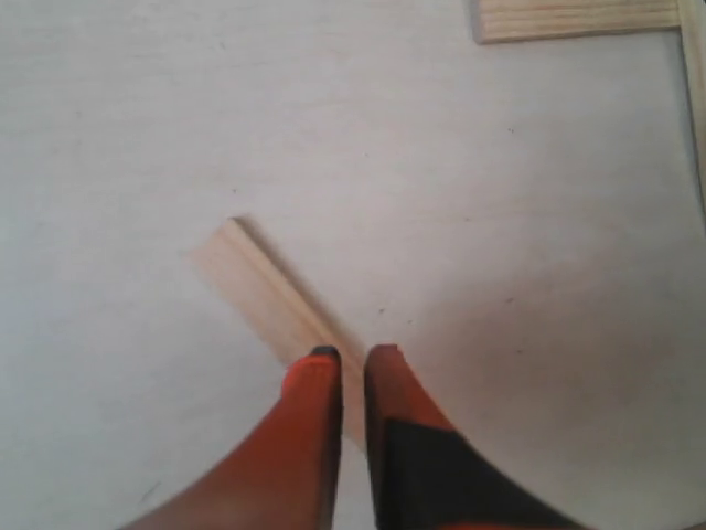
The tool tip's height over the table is 6 cm.
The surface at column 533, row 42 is 0 cm above the table.
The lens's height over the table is 17 cm.
